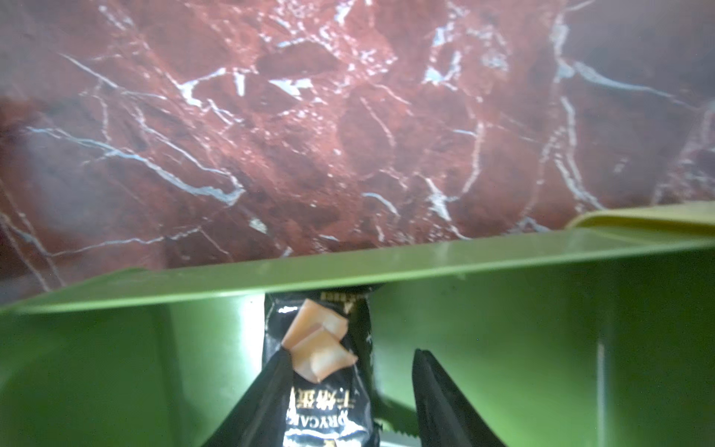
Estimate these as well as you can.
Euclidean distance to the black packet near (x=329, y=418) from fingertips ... 2.0 cm
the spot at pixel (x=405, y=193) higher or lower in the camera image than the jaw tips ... higher
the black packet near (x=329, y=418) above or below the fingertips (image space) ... below
